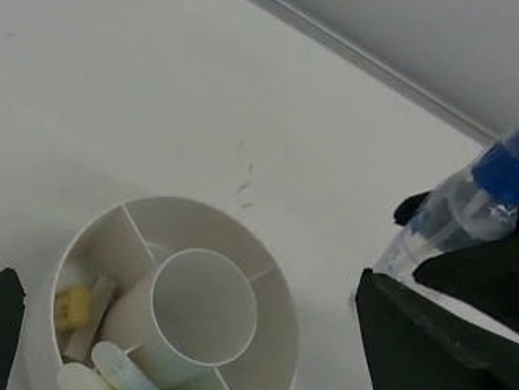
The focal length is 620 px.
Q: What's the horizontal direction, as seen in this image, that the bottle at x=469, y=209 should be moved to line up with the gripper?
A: Left.
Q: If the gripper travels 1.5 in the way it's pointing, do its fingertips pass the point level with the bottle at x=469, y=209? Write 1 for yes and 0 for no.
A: 0
